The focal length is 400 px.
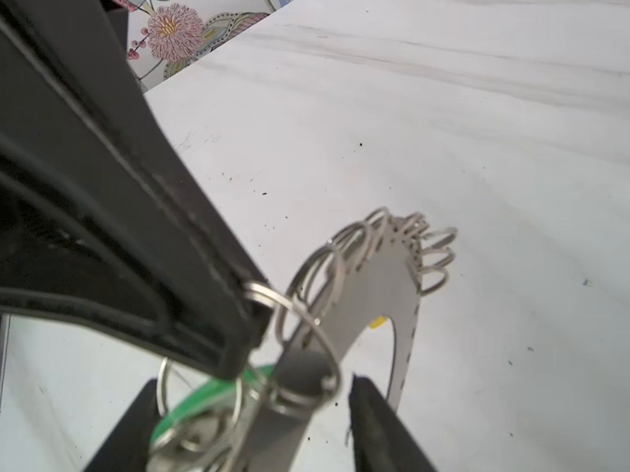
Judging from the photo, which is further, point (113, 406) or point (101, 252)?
point (113, 406)

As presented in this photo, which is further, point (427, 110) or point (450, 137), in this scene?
point (427, 110)

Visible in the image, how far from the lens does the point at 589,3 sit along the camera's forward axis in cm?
38.9

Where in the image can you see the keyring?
(383, 283)

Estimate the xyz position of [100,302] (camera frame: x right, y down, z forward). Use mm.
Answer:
(-39, 11, 69)

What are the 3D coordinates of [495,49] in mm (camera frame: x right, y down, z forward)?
(170, -170, 391)

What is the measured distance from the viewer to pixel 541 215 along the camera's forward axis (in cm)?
29.7

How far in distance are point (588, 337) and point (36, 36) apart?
0.290 m

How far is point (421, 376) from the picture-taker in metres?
0.264

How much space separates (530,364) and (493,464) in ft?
0.179

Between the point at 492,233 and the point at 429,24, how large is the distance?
0.847 ft

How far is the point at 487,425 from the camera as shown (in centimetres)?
24.5

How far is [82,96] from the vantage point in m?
0.058

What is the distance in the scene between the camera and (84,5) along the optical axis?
0.066m

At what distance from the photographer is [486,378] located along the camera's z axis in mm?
256

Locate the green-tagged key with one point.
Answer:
(194, 410)

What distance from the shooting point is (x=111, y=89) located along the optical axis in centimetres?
6.1

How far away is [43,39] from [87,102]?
0.013m

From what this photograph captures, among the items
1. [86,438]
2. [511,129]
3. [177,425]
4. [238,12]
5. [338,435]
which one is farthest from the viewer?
[238,12]
